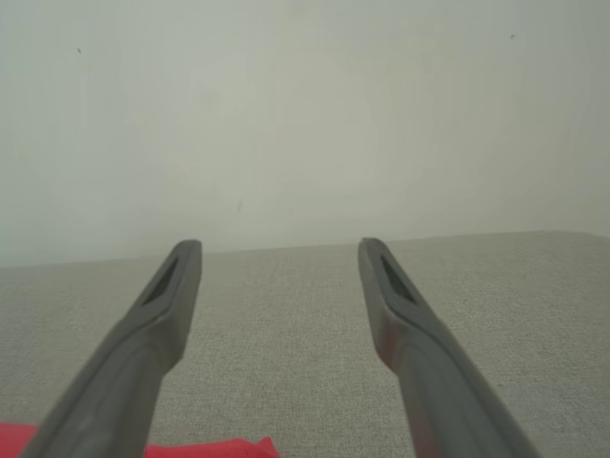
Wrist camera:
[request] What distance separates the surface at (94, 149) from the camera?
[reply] 55.0 centimeters.
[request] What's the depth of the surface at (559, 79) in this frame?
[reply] 47.2 centimeters.
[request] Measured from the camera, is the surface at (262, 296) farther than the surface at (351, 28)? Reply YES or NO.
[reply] NO.
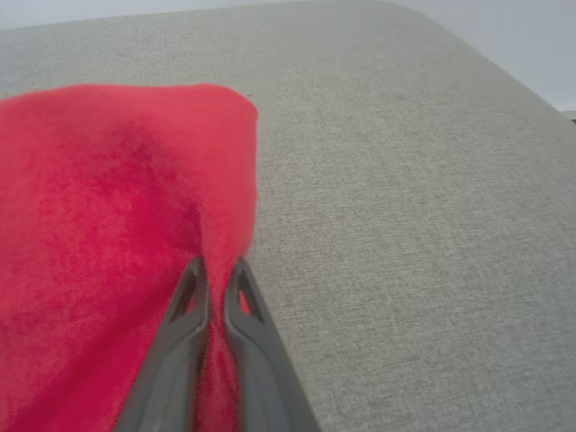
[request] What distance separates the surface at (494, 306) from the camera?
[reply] 14.9 centimeters.
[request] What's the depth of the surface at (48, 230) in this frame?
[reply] 11.6 centimeters.
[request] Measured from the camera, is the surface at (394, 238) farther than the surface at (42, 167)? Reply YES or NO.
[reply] YES.
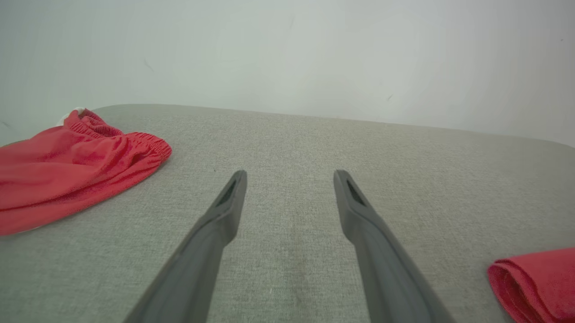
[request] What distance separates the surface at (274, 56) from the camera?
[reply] 46.8 centimeters.
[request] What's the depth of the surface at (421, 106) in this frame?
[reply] 53.6 centimeters.
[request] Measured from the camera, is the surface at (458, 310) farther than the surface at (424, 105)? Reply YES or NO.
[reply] NO.
